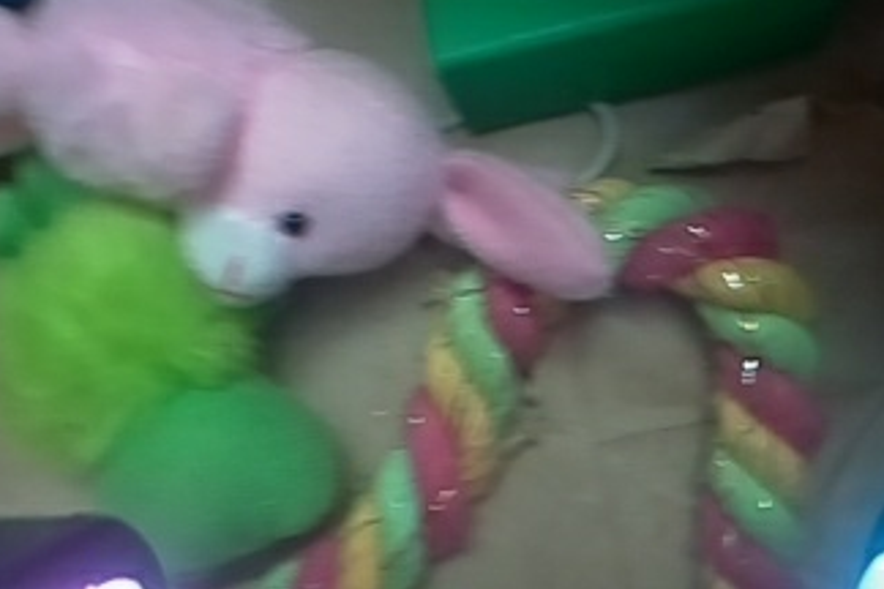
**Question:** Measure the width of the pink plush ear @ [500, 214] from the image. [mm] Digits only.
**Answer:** 13

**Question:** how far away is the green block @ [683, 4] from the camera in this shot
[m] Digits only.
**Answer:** 0.122

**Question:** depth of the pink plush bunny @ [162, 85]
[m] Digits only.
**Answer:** 0.115

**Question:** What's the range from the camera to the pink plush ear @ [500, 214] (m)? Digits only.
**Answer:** 0.128

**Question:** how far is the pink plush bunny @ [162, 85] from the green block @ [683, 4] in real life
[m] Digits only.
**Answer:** 0.070

